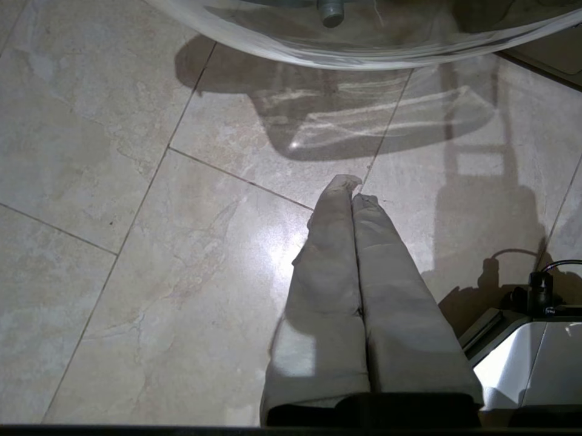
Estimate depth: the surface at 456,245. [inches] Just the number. 27.0
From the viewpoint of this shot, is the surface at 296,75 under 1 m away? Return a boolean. true
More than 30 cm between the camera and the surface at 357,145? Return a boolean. true
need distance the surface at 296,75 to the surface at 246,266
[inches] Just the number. 14.2
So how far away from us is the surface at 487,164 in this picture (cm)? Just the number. 69.1
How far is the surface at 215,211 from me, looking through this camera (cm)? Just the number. 71.7
